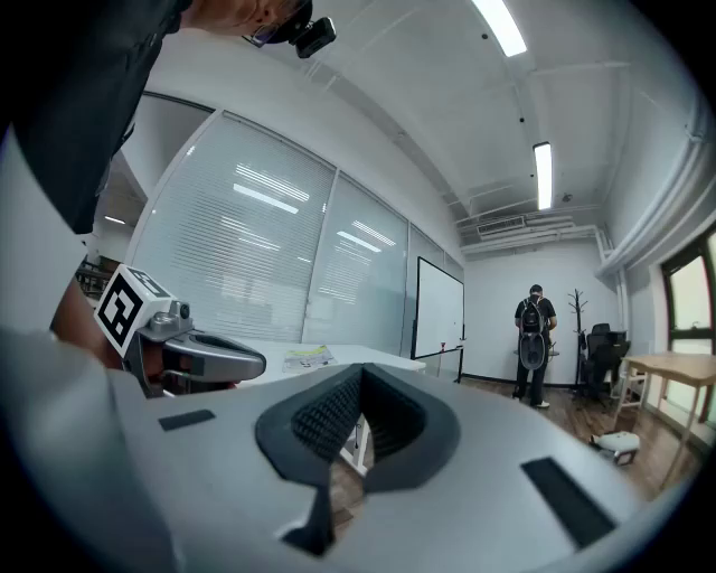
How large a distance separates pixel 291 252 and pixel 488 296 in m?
3.34

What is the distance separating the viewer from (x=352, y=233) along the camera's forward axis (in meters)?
1.38

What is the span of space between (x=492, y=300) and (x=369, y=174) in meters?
2.96

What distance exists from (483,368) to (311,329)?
3.20 meters

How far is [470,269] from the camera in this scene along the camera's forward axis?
3.09m

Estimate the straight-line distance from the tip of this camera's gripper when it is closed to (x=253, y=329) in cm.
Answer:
99.1

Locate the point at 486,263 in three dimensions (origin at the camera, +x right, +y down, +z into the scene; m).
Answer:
(2.441, -0.339, 2.864)

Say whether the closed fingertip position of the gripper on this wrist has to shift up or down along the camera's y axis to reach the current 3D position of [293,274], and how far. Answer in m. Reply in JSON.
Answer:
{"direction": "up", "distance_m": 0.092}

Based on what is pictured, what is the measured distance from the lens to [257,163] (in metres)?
0.90

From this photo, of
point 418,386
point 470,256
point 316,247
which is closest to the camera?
point 418,386

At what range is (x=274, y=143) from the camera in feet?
3.18

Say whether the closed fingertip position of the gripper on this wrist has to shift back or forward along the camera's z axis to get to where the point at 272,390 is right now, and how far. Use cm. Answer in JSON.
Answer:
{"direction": "back", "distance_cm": 4.1}

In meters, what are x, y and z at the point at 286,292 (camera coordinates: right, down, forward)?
(-0.465, 0.074, 1.004)

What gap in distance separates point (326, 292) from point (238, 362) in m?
1.06

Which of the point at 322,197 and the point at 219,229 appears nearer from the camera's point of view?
the point at 219,229

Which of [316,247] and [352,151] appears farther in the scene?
[352,151]

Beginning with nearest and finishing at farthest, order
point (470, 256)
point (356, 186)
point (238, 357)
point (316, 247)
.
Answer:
point (238, 357) → point (316, 247) → point (356, 186) → point (470, 256)

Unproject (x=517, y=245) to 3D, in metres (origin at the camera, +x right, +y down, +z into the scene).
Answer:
(2.722, -0.614, 2.294)

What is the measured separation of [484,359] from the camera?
8.268ft

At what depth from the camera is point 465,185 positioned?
7.148 ft

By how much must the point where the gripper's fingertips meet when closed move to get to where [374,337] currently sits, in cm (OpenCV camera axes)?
(11.9, 44.1, 132.0)

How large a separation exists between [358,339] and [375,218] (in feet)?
3.64

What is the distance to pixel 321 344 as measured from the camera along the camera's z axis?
1.11 meters

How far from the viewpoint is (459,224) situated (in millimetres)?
3006

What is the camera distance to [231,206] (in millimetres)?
806

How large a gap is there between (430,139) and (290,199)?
1871 millimetres

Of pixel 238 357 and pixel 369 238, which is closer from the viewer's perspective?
pixel 238 357
